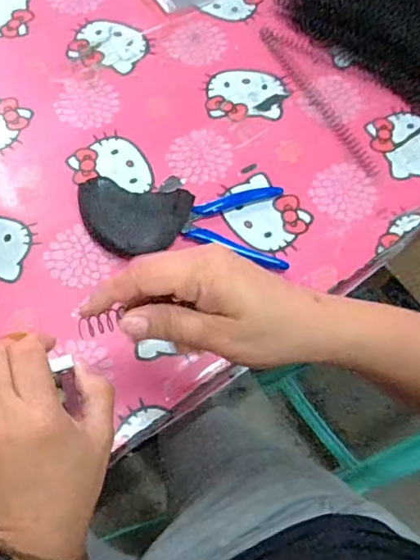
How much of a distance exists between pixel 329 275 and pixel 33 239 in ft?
0.903

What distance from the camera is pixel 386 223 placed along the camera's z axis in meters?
0.549

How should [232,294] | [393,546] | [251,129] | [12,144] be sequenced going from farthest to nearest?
[251,129] → [12,144] → [393,546] → [232,294]

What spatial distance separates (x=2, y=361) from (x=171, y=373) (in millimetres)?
203

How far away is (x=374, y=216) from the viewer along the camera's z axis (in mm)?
550

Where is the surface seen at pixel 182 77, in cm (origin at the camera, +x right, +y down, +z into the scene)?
(-3.3, -21.8, 58.2)

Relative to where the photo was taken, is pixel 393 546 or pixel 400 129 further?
pixel 400 129

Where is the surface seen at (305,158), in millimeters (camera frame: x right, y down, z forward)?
(92, -122, 565)

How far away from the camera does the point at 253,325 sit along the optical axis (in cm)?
28.0

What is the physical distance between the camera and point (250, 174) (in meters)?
0.543

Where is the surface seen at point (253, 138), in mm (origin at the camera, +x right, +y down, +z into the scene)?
(40, -143, 561)

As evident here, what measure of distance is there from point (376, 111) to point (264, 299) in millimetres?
392

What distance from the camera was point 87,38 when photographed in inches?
22.87

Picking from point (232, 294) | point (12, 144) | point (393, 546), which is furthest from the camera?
point (12, 144)

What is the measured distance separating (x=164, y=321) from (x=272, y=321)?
0.056 m

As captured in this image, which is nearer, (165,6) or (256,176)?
(256,176)

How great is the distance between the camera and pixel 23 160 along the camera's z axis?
0.502m

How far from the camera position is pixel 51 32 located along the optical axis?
0.573 m

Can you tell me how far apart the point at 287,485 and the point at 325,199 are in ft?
0.939

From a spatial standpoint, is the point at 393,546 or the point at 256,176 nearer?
the point at 393,546

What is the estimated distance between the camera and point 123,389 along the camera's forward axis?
0.429 metres

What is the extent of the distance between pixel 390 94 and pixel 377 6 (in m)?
0.098

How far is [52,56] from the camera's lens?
56.0cm
